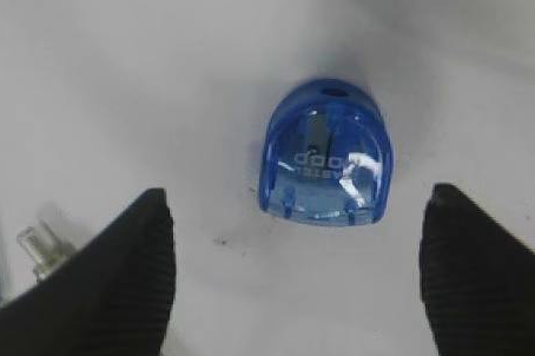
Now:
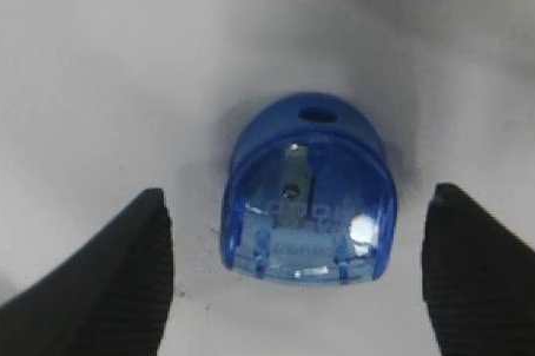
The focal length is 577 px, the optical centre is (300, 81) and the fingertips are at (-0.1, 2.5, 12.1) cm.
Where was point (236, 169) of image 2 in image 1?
[272, 130]
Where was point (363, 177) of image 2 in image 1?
[367, 137]
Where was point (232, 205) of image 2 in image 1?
[269, 158]
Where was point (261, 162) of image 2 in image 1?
[291, 124]
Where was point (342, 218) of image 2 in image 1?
[351, 169]
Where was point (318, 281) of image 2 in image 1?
[332, 221]
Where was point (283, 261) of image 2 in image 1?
[305, 204]
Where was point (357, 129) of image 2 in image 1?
[363, 102]
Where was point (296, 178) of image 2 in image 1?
[317, 137]
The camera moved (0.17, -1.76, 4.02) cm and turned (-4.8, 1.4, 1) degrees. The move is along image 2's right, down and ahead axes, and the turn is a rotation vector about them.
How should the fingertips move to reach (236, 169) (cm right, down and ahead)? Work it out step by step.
Match in image 1: (272, 130)
Lens distortion: small
Without the rotation = (272, 130) rotated by (4.8, -1.4, -1) degrees = (258, 82)
Disparity in y = 82 - 169 = -87 px
Pixels from centre = 82 - 81 = 1 px
Depth = (focal length · move down - pixels from centre · move ahead) / disparity = (577 · (-1.76) - 1 · 4.02) / (-87) = (-1015.52 - 4.02) / (-87) = -1019.54 / (-87) = 11.7 cm
Right of the camera = (x - centre x) · depth / focal length = (236 - 300) · 11.7 / 577 = -1.3 cm
Down from the camera = (y - centre y) · depth / focal length = (169 - 81) · 11.7 / 577 = 1.8 cm
From the fingertips = (right, down, depth) - fingertips = (-1.3, 1.8, 11.7) - (-0.1, 2.5, 12.1) = (-1.2, -0.7, -0.4) cm
Would closing now pinch that exact spot? yes
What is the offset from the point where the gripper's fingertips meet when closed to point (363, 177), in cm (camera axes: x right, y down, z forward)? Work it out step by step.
Match in image 1: (367, 137)
Lens distortion: small
Without the rotation = (367, 137) rotated by (4.8, -1.4, -1) degrees = (353, 87)
Disparity in y = 87 - 177 = -90 px
Pixels from centre = 87 - 81 = 6 px
Depth = (focal length · move down - pixels from centre · move ahead) / disparity = (577 · (-1.76) - 6 · 4.02) / (-90) = (-1015.52 - 24.12) / (-90) = -1039.64 / (-90) = 11.6 cm
Right of the camera = (x - centre x) · depth / focal length = (363 - 300) · 11.6 / 577 = 1.3 cm
Down from the camera = (y - centre y) · depth / focal length = (177 - 81) · 11.6 / 577 = 1.9 cm
From the fingertips = (right, down, depth) - fingertips = (1.3, 1.9, 11.6) - (-0.1, 2.5, 12.1) = (1.4, -0.6, -0.5) cm
Would closing now pinch that exact spot? yes
